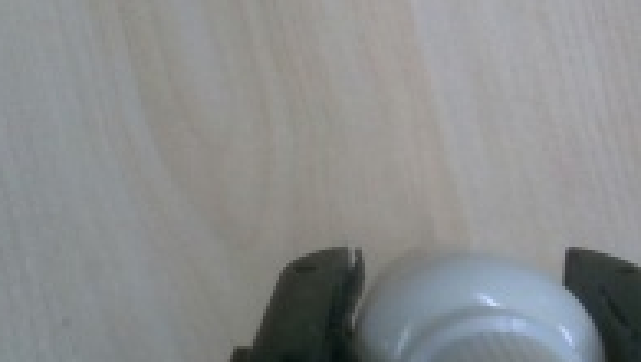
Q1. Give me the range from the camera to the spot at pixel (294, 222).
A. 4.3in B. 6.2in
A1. B

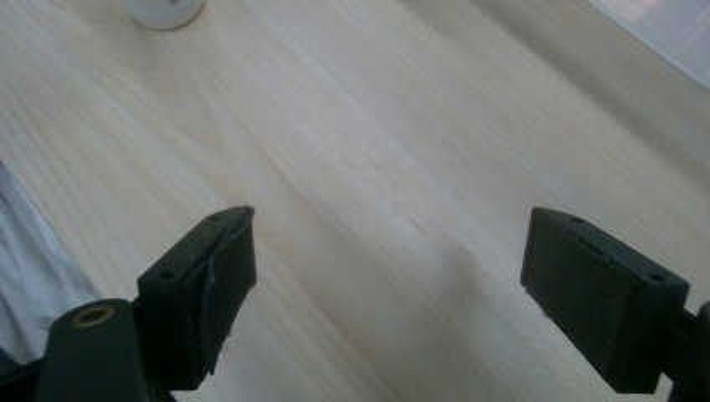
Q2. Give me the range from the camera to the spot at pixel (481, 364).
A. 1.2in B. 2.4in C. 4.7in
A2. C

